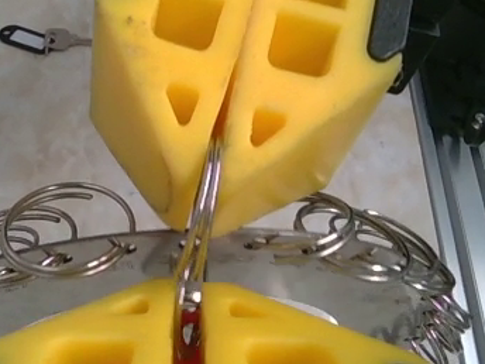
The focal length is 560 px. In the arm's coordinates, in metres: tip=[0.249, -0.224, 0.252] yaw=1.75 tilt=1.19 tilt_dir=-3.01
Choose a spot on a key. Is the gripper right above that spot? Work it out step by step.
Key: at (59, 38)
Spot straight below the gripper: (191, 308)
Offset right in the picture ≈ -0.084 m
Offset up in the picture ≈ 0.313 m
Picture right, in the arm's axes = (cos(yaw), sin(yaw)) = (cos(1.75), sin(1.75)) = (-0.178, 0.984)
Picture up, in the arm's axes = (-sin(yaw), cos(yaw)) = (-0.984, -0.178)
Move = offset right × picture right + offset up × picture up = -0.084 × (-0.178, 0.984) + 0.313 × (-0.984, -0.178) = (-0.293, -0.138) m
Target = tip + move = (0.249, -0.224) + (-0.293, -0.138) = (-0.044, -0.362) m
Distance to move = √((-0.293)² + (-0.138)²) = 0.324 m
Lined up (within 0.02 m)? 0.324 ≥ 0.02, so no
